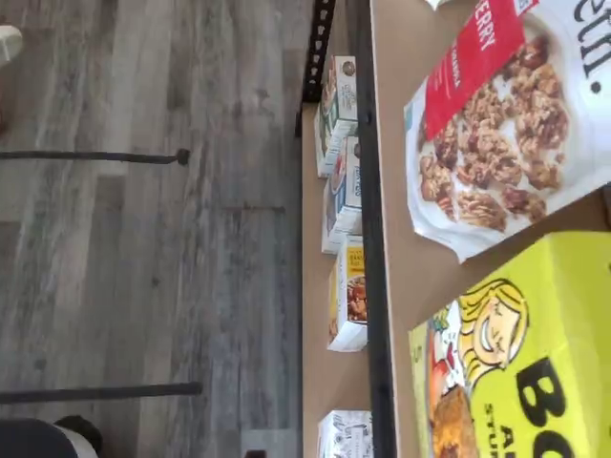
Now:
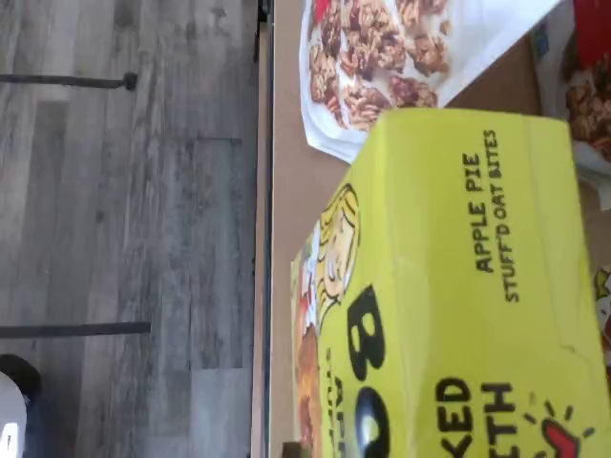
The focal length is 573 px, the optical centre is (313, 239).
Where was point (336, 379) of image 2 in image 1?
[502, 427]
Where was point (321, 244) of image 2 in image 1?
[464, 321]
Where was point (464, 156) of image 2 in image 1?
[609, 264]
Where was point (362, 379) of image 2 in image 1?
[540, 425]
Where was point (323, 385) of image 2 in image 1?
[481, 433]
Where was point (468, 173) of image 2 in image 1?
out of view
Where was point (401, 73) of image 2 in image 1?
[515, 186]
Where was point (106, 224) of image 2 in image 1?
[160, 289]
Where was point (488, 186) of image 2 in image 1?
out of view
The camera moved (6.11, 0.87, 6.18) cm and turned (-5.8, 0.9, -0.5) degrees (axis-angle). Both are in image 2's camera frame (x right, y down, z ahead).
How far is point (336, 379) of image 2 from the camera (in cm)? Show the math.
Same point in image 1: (502, 427)
Lens distortion: small
Corrected for the turn = (502, 427) rotated by (5.8, -0.9, 0.5) degrees = (486, 365)
Parallax in x = 486 − 336 = 150 px
Pixels from centre = 486 − 313 = 173 px
Depth = (focal length × move right − pixels from centre × move ahead) / parallax = (573 × 6.11 − 173 × 6.18) / 150 = (3501.03 − 1069.14) / 150 = 2431.89 / 150 = 16.2 cm
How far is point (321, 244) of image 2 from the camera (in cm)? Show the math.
Same point in image 1: (464, 321)
Lens distortion: small
Corrected for the turn = (464, 321) rotated by (5.8, -0.9, 0.5) degrees = (453, 264)
Parallax in x = 453 − 321 = 132 px
Pixels from centre = 453 − 313 = 140 px
Depth = (focal length × move right − pixels from centre × move ahead) / parallax = (573 × 6.11 − 140 × 6.18) / 132 = (3501.03 − 865.2) / 132 = 2635.83 / 132 = 20.0 cm
